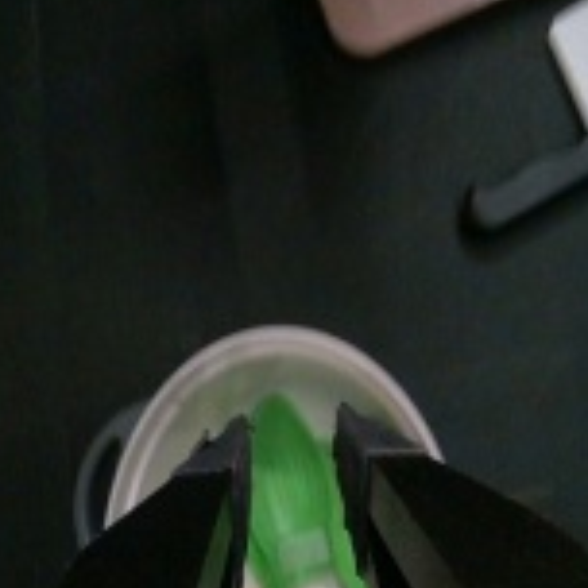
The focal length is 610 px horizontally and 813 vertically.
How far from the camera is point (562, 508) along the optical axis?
0.221 metres

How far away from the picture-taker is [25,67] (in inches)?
11.55

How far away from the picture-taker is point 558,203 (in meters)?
0.245

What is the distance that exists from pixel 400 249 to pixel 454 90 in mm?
56

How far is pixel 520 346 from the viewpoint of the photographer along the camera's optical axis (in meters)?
0.235

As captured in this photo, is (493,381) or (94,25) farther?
(94,25)

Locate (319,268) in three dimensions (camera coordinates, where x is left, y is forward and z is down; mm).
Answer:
(-10, 252, -7)

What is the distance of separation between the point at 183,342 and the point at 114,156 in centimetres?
7.5

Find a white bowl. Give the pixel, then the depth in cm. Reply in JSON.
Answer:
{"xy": [160, 458], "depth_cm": 20.9}

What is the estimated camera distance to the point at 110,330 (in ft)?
0.848

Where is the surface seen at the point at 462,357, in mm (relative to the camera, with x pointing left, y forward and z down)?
(-65, 237, 19)

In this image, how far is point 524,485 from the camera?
225 millimetres

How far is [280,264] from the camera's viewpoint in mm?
255

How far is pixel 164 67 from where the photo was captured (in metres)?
0.283

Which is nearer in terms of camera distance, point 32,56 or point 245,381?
point 245,381

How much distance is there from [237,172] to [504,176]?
110 millimetres

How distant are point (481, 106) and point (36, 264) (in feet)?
0.652
